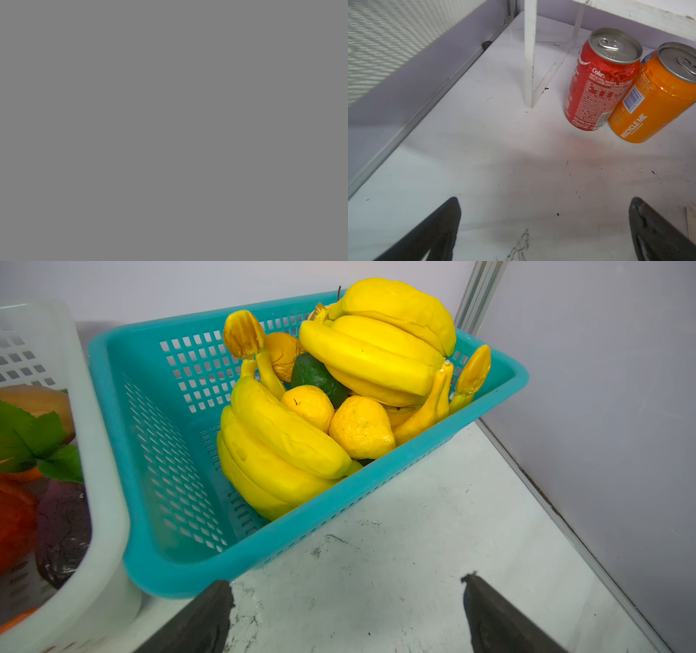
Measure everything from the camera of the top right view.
Work out how far the shelf near (648, 9) is from the camera's viewpoint. (in cm) Number only. Answer: 11
What would you say the width of the red can near (601, 81) is in cm? Number only. Answer: 6
Which of the two, the bench near (493, 158) or the orange can near (661, 91), is further from the camera? Answer: bench
